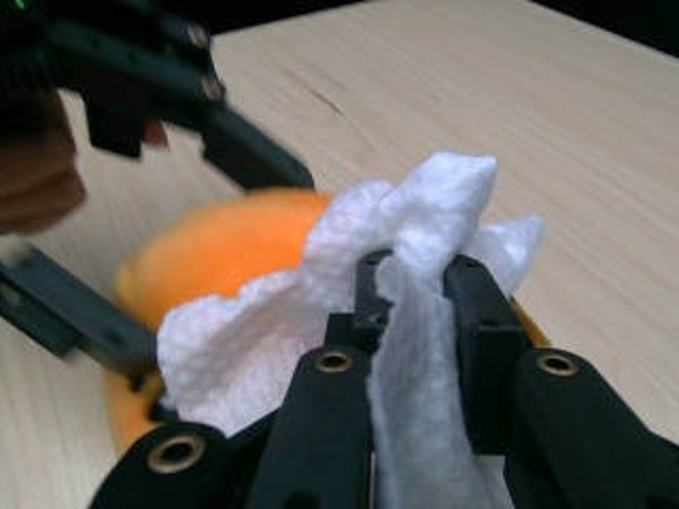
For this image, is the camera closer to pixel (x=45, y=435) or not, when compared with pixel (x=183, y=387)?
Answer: No
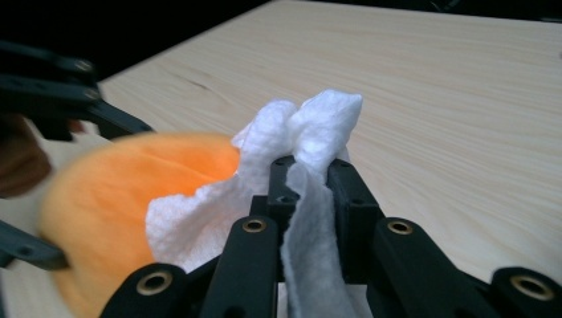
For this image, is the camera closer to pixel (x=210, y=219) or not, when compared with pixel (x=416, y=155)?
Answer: Yes
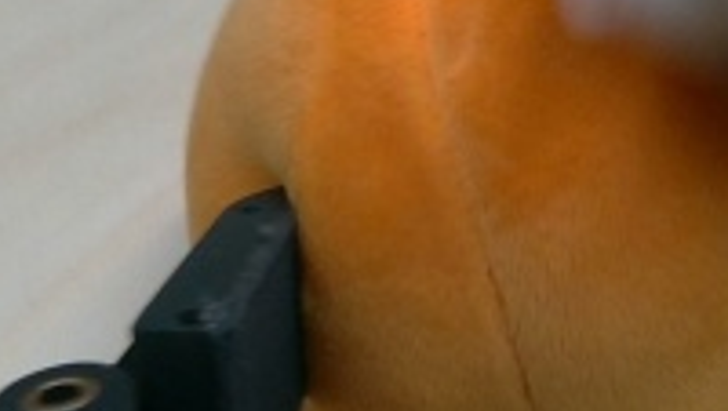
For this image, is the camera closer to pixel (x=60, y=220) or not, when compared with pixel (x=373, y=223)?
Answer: No
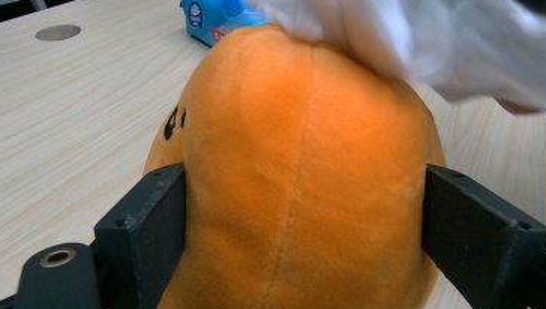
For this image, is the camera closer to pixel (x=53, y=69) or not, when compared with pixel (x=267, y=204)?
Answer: No
